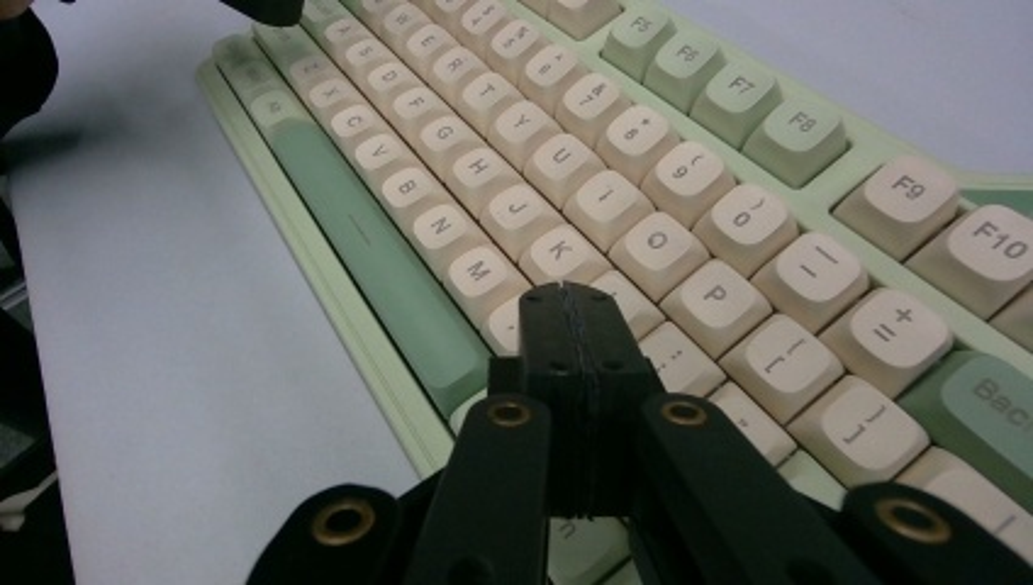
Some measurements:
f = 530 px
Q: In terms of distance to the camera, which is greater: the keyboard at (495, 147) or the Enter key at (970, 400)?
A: The keyboard.
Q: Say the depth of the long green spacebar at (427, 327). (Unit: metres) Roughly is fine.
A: Around 0.13 metres.
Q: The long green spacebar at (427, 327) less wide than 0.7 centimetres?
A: No.
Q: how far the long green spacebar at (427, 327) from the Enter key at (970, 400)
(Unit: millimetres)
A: Around 111 millimetres.
